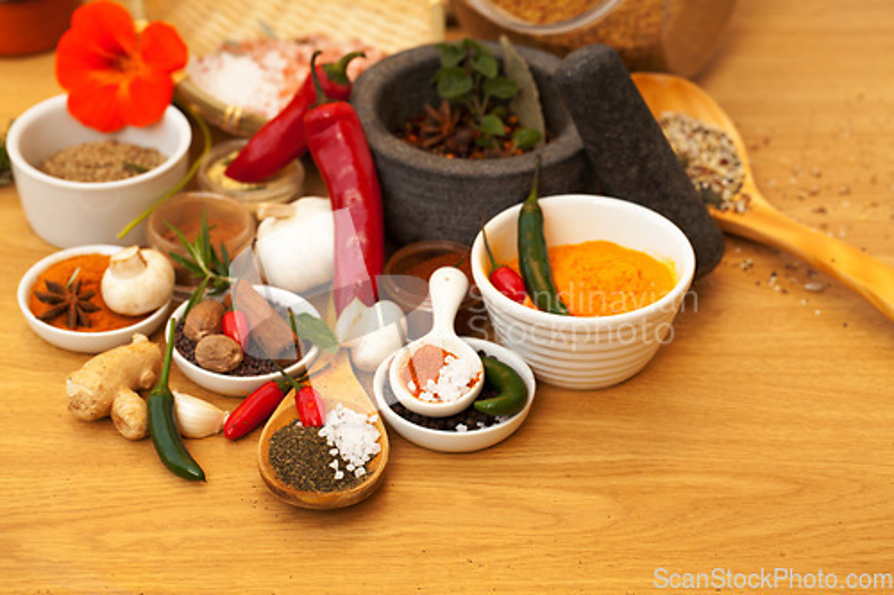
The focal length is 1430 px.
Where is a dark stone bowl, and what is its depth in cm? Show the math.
Position in the image: (447, 179)
Edge pixels: (367, 136), (589, 177)
Apparent span = √((589 - 367)² + (177 - 136)²) = 226 px
Real span ≈ 11.2 cm
Depth = focal length × real span / apparent span = 1430 × 11.2 / 226 = 70.9 cm
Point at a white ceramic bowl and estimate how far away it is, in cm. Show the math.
Position in the image: (585, 335)
Edge pixels: (524, 360), (660, 215)
Apparent span = √((660 - 524)² + (360 - 215)²) = 199 px
Real span ≈ 9.1 cm
Depth = focal length × real span / apparent span = 1430 × 9.1 / 199 = 65.4 cm
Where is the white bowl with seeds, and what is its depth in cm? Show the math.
Position in the image: (92, 197)
Edge pixels: (15, 179), (186, 167)
Apparent span = √((186 - 15)² + (179 - 167)²) = 171 px
Real span ≈ 8.8 cm
Depth = focal length × real span / apparent span = 1430 × 8.8 / 171 = 73.6 cm
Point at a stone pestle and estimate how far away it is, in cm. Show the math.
Position in the image: (633, 147)
Edge pixels: (569, 54), (714, 267)
Apparent span = √((714 - 569)² + (267 - 54)²) = 258 px
Real span ≈ 12.4 cm
Depth = focal length × real span / apparent span = 1430 × 12.4 / 258 = 68.7 cm
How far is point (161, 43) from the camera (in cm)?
76.6
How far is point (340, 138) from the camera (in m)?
0.716
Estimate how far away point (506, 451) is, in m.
0.648
